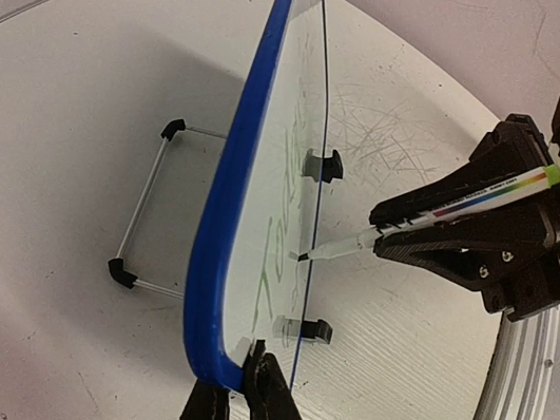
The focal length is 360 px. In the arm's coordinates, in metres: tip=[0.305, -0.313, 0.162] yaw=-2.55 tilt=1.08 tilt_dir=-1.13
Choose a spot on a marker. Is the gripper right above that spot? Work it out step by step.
Marker: pixel (539, 179)
Going straight down, the gripper lands at: (184, 387)
Gap right in the picture ≈ 0.121 m
Gap up in the picture ≈ 0.058 m
Picture right, in the arm's axes = (cos(yaw), sin(yaw)) = (cos(-2.55), sin(-2.55)) = (-0.830, -0.558)
Picture up, in the arm's axes = (-sin(yaw), cos(yaw)) = (0.558, -0.830)
Move = gap right × picture right + gap up × picture up = 0.121 × (-0.830, -0.558) + 0.058 × (0.558, -0.830) = (-0.068, -0.116) m
Target = tip + move = (0.305, -0.313) + (-0.068, -0.116) = (0.237, -0.429) m
Distance to move = √((-0.068)² + (-0.116)²) = 0.134 m
Lined up (within 0.02 m)? 0.134 ≥ 0.02, so no
